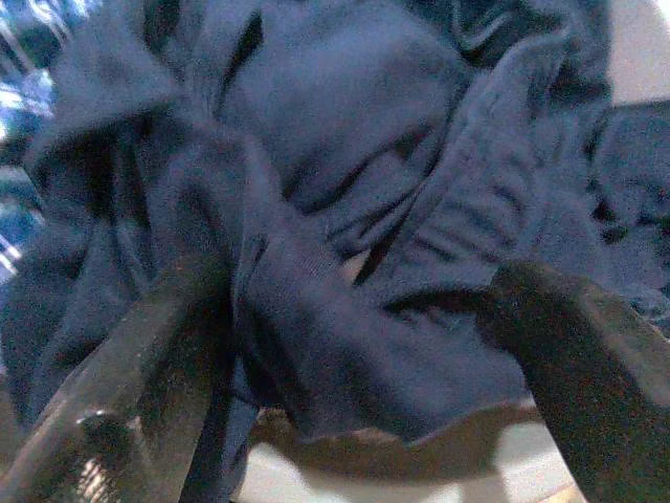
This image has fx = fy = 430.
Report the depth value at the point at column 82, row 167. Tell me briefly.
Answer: I'd say 10.1 centimetres.
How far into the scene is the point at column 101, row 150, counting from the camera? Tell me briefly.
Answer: Around 10.1 centimetres.
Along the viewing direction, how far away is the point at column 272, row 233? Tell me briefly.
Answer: Close to 8.6 centimetres.
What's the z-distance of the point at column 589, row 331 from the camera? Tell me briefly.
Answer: Roughly 7.1 centimetres.
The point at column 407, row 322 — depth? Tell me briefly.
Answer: I'd say 10.3 centimetres.
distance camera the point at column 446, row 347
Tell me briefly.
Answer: 9.7 centimetres from the camera.
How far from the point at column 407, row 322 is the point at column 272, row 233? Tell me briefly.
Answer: Somewhere around 4.1 centimetres.
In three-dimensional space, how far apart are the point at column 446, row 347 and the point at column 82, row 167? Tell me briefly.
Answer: About 9.7 centimetres.
